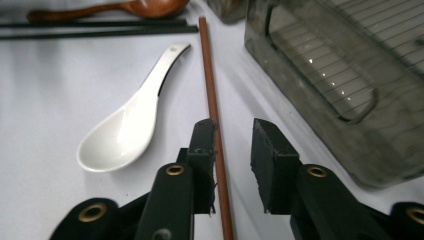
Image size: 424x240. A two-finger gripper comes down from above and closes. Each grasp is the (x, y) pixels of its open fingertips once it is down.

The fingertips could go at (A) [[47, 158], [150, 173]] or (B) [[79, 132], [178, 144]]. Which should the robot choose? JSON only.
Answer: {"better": "B", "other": "off_balance"}

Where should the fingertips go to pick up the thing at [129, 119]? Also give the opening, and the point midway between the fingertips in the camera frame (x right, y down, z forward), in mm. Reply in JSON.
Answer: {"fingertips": [[122, 96], [177, 103]], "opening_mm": 47, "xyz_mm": [-50, -16, 172]}

